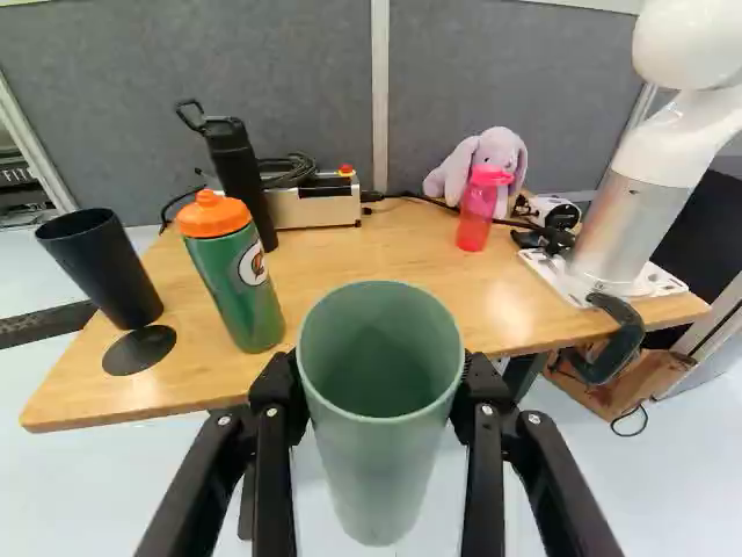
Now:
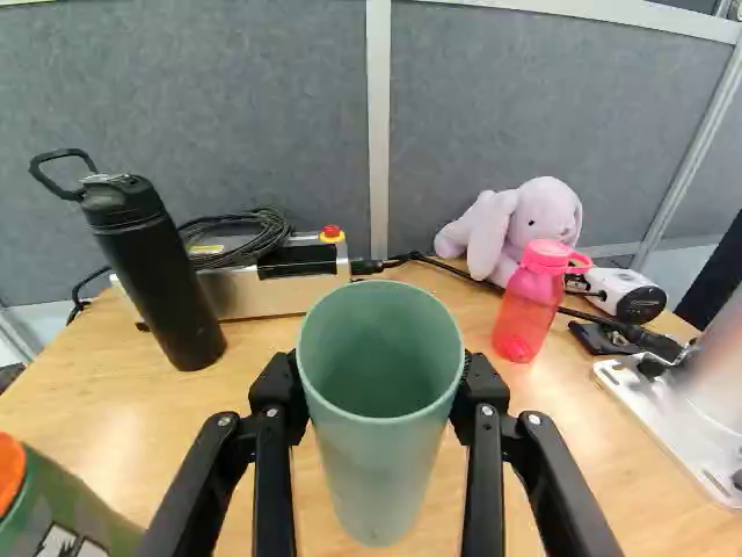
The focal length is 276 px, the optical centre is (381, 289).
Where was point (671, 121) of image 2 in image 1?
[615, 84]
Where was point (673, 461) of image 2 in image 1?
[552, 291]
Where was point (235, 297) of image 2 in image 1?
[282, 211]
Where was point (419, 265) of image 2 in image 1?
[410, 200]
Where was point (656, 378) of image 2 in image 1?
[555, 255]
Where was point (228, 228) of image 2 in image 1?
[270, 167]
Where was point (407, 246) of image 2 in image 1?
[402, 186]
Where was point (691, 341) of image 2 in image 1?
[579, 231]
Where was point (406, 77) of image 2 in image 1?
[401, 50]
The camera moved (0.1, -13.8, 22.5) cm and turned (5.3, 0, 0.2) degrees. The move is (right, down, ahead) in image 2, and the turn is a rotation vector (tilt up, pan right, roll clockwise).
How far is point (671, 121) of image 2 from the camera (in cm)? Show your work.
Match in image 1: (615, 84)
Lens distortion: too large to triangulate
Estimated depth ≈ 65.5 cm
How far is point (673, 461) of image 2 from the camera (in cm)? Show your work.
Match in image 1: (552, 291)
Lens distortion: too large to triangulate
Estimated depth ≈ 28.9 cm
